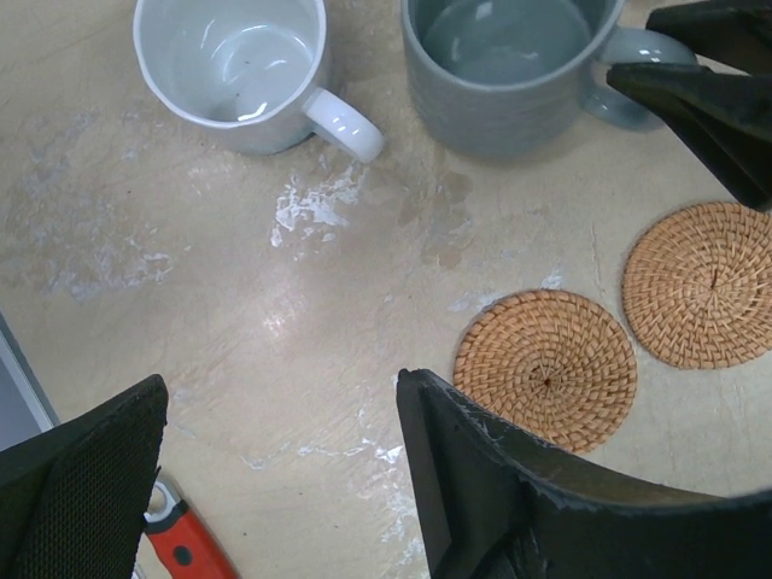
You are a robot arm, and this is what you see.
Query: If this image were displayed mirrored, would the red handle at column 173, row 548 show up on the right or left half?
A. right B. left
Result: A
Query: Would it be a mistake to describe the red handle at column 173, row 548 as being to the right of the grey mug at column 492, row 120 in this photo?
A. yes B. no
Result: A
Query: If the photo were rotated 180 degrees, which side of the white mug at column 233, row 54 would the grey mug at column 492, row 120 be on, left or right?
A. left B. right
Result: A
